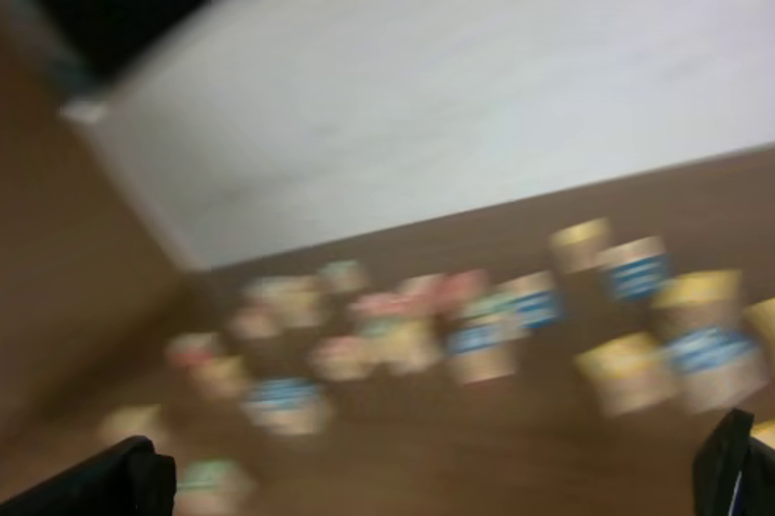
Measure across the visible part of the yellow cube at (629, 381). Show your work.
Actual span ≈ 4.3 cm
Edges: (612, 342), (642, 408)
Span in pixels = √((642 − 612)² + (408 − 342)²) = 72 px
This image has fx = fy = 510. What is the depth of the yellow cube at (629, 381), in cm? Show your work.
Distance = focal length × actual span / span in pixels = 510 × 4.3 / 72 = 30.5 cm
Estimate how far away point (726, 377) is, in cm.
28.1
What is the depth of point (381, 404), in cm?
43.7
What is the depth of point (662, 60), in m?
0.513
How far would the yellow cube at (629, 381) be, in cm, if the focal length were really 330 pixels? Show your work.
Distance = focal length × actual span / span in pixels = 330 × 4.3 / 72 = 19.7 cm
